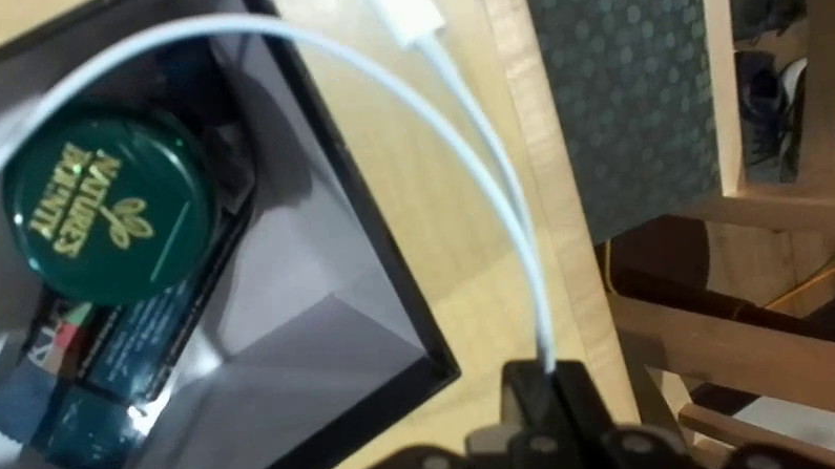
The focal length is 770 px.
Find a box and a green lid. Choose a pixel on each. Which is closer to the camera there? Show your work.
Box: pixel (315, 358), depth ~ 25.8 cm
Green lid: pixel (109, 195), depth ~ 16.0 cm
Depths: 16.0 < 25.8
Closer to the camera: green lid
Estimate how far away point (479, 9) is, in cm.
29.9
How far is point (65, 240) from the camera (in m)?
0.159
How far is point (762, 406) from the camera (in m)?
1.342
